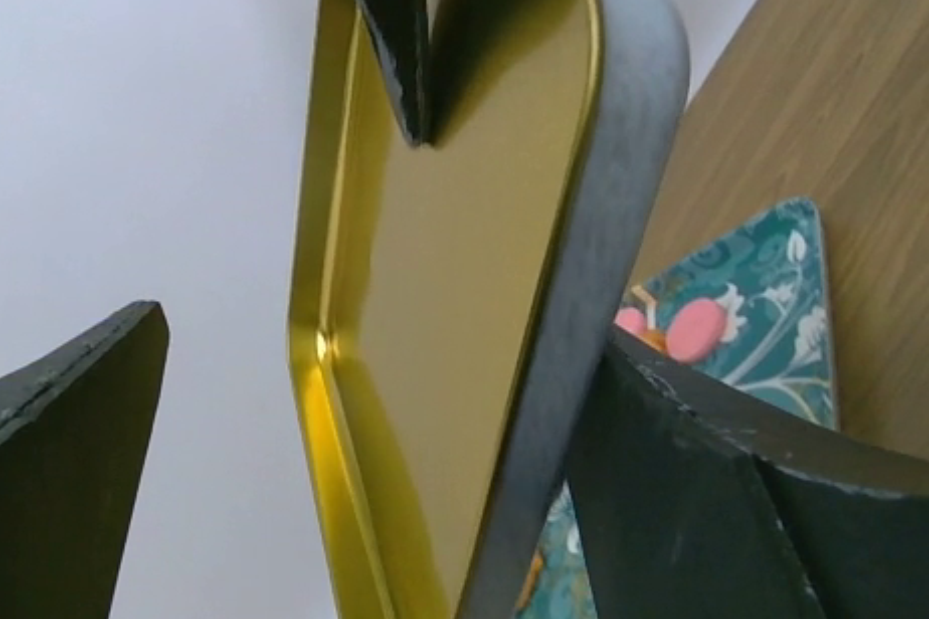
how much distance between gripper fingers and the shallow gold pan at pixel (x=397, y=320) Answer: around 65 millimetres
